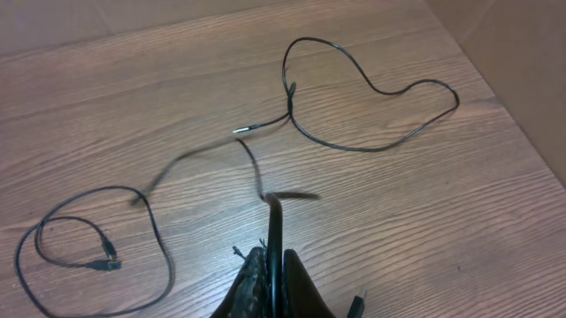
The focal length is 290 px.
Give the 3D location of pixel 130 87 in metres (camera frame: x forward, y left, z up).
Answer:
(0.567, 0.299, 0.139)

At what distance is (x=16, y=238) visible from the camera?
1.456ft

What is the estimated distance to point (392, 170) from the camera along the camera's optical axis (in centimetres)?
51.3

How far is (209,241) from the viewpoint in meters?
0.452

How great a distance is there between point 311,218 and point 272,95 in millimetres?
253

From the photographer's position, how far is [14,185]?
479mm

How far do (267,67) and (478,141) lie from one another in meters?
0.438

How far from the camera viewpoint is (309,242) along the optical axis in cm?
45.8

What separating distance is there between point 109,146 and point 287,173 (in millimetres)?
326

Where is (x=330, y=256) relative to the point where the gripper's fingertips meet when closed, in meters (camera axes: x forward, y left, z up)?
(0.355, -0.078, -0.121)

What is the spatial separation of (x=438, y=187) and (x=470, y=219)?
0.232 feet

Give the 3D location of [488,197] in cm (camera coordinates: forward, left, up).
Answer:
(49.8, -36.5, -7.0)

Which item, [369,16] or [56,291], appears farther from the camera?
[369,16]

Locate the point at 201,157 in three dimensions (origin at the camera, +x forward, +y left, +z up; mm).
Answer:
(510, 141, 0)

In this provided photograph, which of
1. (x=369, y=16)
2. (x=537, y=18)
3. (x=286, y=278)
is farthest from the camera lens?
(x=369, y=16)

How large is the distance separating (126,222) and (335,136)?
38.8 centimetres

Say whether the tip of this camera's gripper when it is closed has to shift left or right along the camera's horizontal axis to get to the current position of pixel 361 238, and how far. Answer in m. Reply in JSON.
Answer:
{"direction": "right", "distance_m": 0.130}

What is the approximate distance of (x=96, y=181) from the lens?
19.14 inches

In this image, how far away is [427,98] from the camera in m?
0.581

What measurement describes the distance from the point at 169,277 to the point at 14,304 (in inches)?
8.51

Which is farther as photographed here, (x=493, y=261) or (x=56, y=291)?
(x=493, y=261)

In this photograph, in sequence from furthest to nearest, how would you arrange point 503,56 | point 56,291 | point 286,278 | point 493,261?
1. point 503,56
2. point 493,261
3. point 56,291
4. point 286,278

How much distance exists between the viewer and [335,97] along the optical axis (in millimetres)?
574

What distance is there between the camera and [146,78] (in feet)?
1.894

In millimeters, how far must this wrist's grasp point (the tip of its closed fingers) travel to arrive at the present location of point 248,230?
380

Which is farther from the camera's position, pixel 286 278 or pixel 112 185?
pixel 112 185

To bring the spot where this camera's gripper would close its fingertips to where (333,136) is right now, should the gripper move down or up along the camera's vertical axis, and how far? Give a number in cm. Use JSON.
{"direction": "up", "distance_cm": 7.4}
